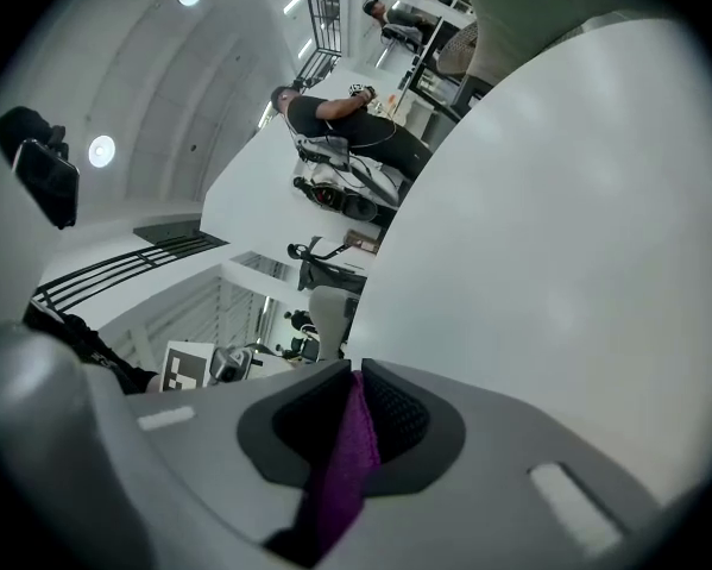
Check which of the surface at 237,275 and the surface at 415,387 is farther from the camera.
the surface at 237,275
distance from camera to the surface at 250,230, in m?
2.97 m
Checking: how far is the surface at 273,214 from my camera right now, in m?
2.83 m
How far is the surface at 275,229 from where the picture was taken, in m?
2.94 m
What's the depth to the surface at 247,195, in m?
2.71 m
